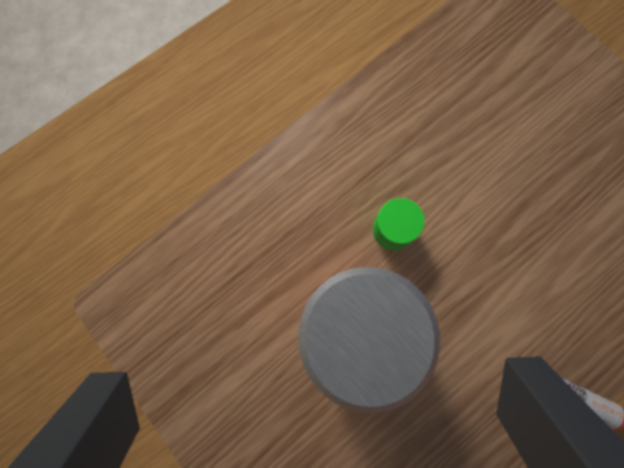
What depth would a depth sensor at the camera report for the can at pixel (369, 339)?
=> roughly 19.5 centimetres
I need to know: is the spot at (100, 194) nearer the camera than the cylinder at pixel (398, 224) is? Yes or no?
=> no
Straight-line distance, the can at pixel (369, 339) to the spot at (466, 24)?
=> roughly 30.3 centimetres
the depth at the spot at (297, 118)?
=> roughly 33.6 centimetres
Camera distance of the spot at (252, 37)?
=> roughly 35.2 centimetres
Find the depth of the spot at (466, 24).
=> roughly 34.0 centimetres
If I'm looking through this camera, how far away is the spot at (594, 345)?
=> roughly 28.9 centimetres
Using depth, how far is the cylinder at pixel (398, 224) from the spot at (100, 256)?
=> roughly 24.8 centimetres
